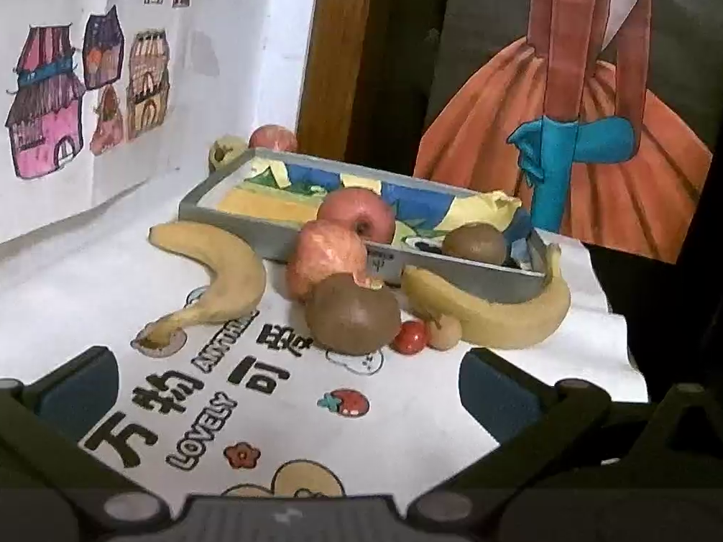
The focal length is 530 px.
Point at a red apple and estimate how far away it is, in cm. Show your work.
Location: (357, 208)
Edge pixels: (327, 196), (395, 226)
Size in pixels = sqrt((395 - 327)^2 + (226 - 196)^2) = 74 px
Real size: about 6.5 cm
Depth = focal length * real size / size in pixels = 530 * 6.5 / 74 = 46.6 cm
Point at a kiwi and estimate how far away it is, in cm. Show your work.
Location: (353, 319)
Edge pixels: (308, 300), (396, 333)
Size in pixels = sqrt((396 - 308)^2 + (333 - 300)^2) = 94 px
Real size: about 6.5 cm
Depth = focal length * real size / size in pixels = 530 * 6.5 / 94 = 36.6 cm
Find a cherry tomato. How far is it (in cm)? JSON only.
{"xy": [410, 341], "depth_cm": 36.3}
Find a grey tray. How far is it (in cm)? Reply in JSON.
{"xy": [497, 283], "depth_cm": 43.4}
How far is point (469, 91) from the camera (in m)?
0.906
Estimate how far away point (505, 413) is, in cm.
11.0
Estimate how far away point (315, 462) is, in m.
0.260
